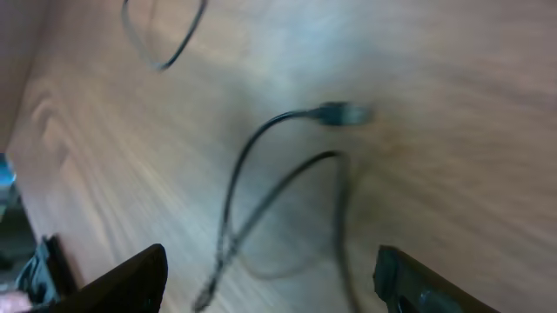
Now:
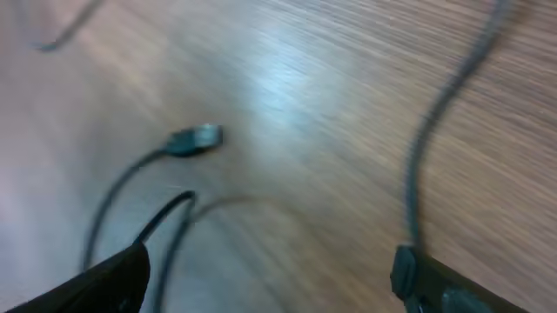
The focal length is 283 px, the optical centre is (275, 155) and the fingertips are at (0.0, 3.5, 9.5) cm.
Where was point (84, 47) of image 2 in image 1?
[200, 54]
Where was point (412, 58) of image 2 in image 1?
out of view
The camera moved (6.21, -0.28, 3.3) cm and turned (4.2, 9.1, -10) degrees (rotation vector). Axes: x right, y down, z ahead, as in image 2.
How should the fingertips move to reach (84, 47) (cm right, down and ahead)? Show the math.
Same point in image 1: (200, 54)
Lens distortion: small
Corrected for the turn = (200, 54) rotated by (-4.2, -9.1, 10) degrees = (170, 57)
Parallax in x = 170 − 84 = 86 px
Pixels from centre = 170 − 275 = -105 px
Depth = (focal length × move right − pixels from centre × move ahead) ÷ parallax = (283 × 6.21 − (-105) × 3.3) ÷ 86 = (1757.43 − (-346.5)) ÷ 86 = 2103.93 ÷ 86 = 24.5 cm
Right of the camera ≈ -16.7 cm
Down from the camera ≈ -9.5 cm
From the fingertips = (right, down, depth) − fingertips = (-16.7, -9.5, 24.5) − (0.0, 3.5, 9.5) = (-16.7, -13.0, 15.0) cm
If I closed now, would that point be between the fingertips? no
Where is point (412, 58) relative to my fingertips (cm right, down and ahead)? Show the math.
Same point in image 1: out of view, so can't triangulate
Depth ≈ 12.8 cm
Right of the camera = (x − centre x) × depth ÷ focal length = (412 − 275) × 12.8 ÷ 283 = 6.2 cm
Down from the camera = (y − centre y) × depth ÷ focal length = (58 − 155) × 12.8 ÷ 283 = -4.4 cm
From the fingertips = (right, down, depth) − fingertips = (6.2, -4.4, 12.8) − (0.0, 3.5, 9.5) = (6.2, -7.9, 3.3) cm
If I closed now, would that point be between the fingertips? no
